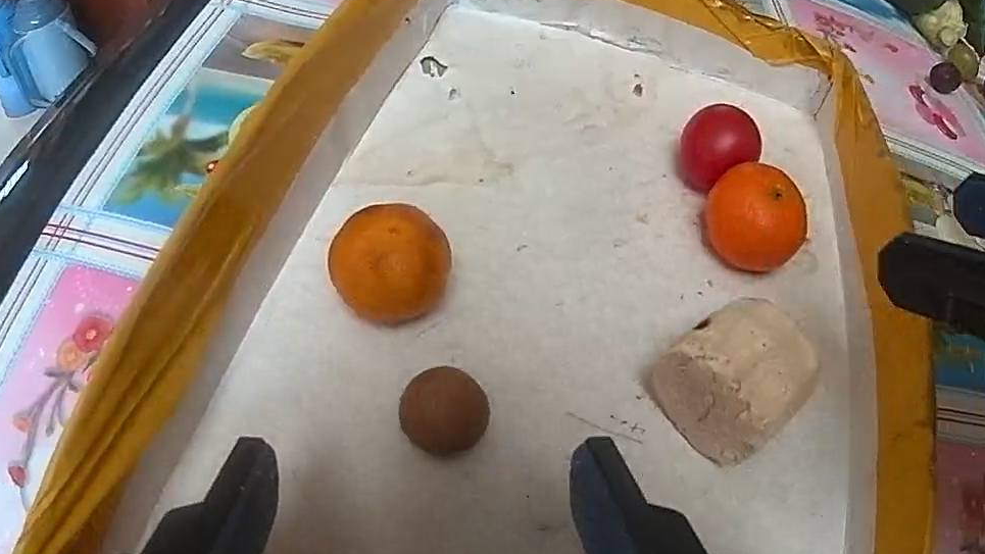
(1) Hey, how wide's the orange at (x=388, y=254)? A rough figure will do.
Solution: ~3 cm
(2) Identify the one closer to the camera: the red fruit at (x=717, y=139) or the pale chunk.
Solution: the pale chunk
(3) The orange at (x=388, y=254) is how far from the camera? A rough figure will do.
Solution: ~16 cm
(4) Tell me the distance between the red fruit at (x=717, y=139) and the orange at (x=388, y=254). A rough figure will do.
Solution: ~12 cm
